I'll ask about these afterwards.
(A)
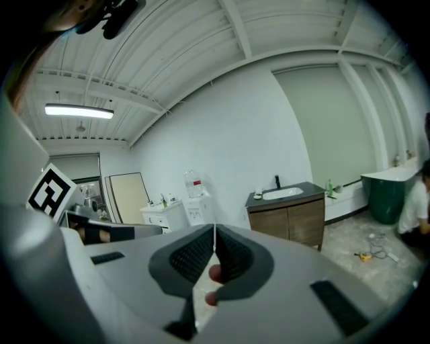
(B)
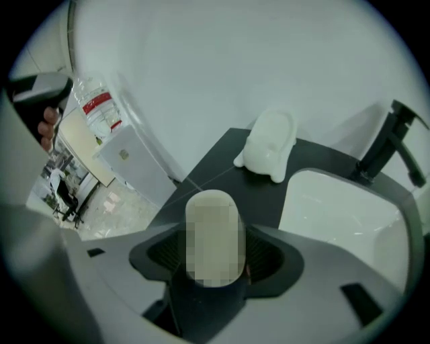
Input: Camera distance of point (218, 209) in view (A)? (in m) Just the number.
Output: 1.59
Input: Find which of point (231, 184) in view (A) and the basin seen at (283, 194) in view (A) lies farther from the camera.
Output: point (231, 184) in view (A)
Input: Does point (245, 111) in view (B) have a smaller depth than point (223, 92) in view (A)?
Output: yes
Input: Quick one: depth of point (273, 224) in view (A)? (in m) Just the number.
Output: 0.84
